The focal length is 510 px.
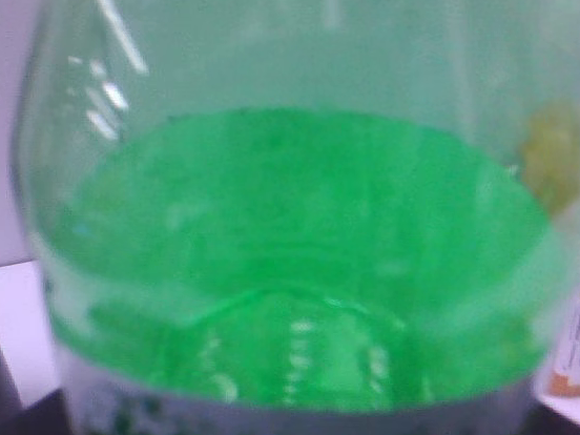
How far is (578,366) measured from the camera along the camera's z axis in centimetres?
22.9

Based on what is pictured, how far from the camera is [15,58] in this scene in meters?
0.31

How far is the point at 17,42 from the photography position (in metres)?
0.30

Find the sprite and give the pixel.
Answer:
(295, 257)

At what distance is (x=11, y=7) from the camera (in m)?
0.29

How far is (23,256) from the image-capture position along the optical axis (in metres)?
0.38

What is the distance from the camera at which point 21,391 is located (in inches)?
10.02

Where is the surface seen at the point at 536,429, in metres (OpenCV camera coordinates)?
(0.033, 0.028, 0.071)

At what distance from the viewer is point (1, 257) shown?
372 mm

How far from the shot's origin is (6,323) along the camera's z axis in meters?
0.30

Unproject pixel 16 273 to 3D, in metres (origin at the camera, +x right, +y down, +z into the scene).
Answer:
(-0.185, 0.038, 0.348)
